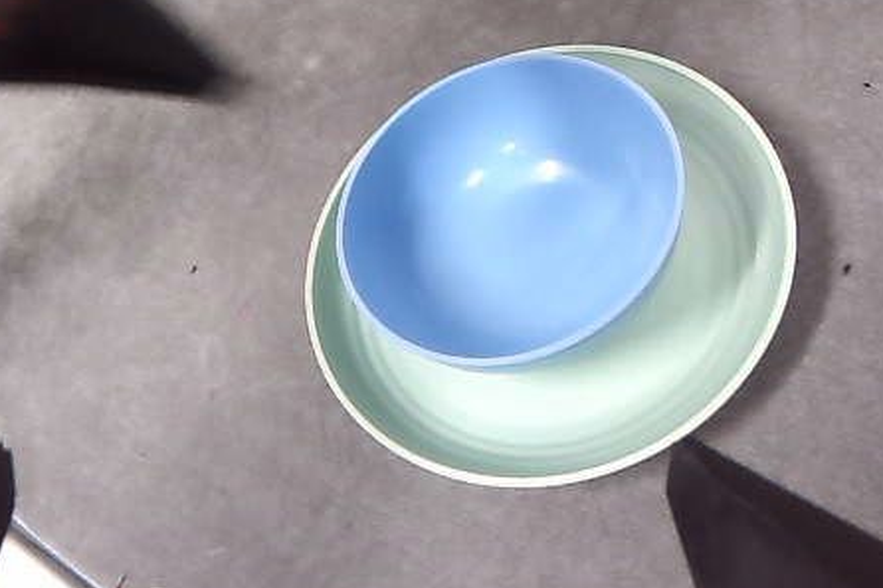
Q: What lateral correction lines the TCP up with the green plate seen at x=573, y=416?
A: 90 mm right
Q: In this picture, the blue bowl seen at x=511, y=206 is left of the gripper or right?
A: right
Q: What forward distance along the tool axis separates the fingertips from the blue bowl?
A: about 280 mm
Q: how far forward along the gripper's axis is the green plate relative to the finger tips
A: about 197 mm
